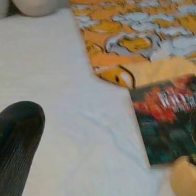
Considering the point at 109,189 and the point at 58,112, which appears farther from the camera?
the point at 58,112

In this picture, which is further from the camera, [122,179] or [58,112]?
[58,112]

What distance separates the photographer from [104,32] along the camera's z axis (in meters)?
0.83

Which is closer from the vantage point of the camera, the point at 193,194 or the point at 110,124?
the point at 193,194

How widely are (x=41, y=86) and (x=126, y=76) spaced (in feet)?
0.65

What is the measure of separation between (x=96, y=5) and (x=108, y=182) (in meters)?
1.01

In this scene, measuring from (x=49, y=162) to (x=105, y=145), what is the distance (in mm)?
93

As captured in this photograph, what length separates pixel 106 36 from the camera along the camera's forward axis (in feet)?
2.62

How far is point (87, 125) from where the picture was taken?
1.448 feet

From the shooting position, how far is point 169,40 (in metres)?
0.74

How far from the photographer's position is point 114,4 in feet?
3.81

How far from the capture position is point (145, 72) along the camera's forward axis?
54.8cm

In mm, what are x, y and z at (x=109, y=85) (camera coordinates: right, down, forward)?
(27, -30, 555)

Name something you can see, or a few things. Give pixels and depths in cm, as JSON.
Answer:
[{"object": "book", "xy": [174, 114], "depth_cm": 41.9}]

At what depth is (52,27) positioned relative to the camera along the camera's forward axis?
93.7 cm

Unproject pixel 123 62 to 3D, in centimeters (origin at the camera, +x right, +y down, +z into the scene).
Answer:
(6.7, -9.1, 61.8)

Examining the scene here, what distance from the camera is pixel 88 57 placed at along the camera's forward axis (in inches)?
27.14

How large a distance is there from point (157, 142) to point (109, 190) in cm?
10.9
